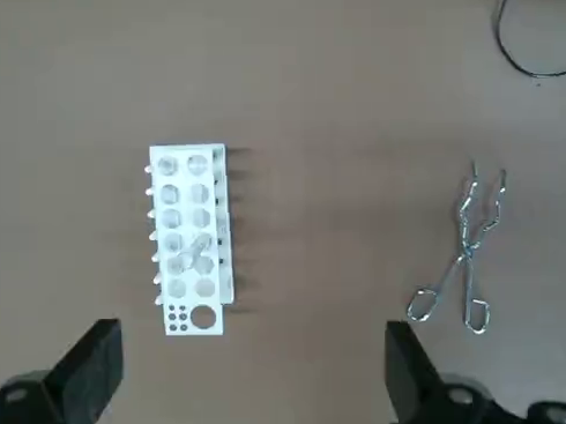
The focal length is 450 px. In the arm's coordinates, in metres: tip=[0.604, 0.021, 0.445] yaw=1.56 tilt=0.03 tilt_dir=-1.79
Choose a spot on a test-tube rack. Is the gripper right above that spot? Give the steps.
Test-tube rack: at (191, 238)
Spot straight below the gripper: (288, 179)
Error right in the picture ≈ -0.110 m
Error up in the picture ≈ -0.058 m
Picture right, in the arm's axes = (cos(yaw), sin(yaw)) = (cos(1.56), sin(1.56)) = (0.011, 1.000)
Picture up, in the arm's axes = (-sin(yaw), cos(yaw)) = (-1.000, 0.011)
Move = error right × picture right + error up × picture up = -0.110 × (0.011, 1.000) + (-0.058) × (-1.000, 0.011) = (0.057, -0.111) m
Goal = tip + move = (0.604, 0.021) + (0.057, -0.111) = (0.661, -0.090) m
Distance to move = √(0.057² + (-0.111)²) = 0.125 m
Lined up (within 0.02 m)? 0.125 ≥ 0.02, so no
